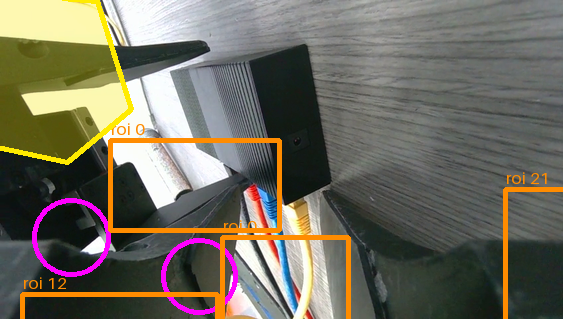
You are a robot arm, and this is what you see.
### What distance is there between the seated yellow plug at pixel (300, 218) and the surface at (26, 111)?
14.1 centimetres

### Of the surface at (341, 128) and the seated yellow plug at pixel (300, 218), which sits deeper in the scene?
the seated yellow plug at pixel (300, 218)

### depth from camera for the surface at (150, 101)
59.0 centimetres

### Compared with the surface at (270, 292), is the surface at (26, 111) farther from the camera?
no

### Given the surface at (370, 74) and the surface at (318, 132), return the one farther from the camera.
the surface at (318, 132)

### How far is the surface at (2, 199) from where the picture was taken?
12.8 centimetres

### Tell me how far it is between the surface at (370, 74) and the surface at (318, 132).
4.0 centimetres

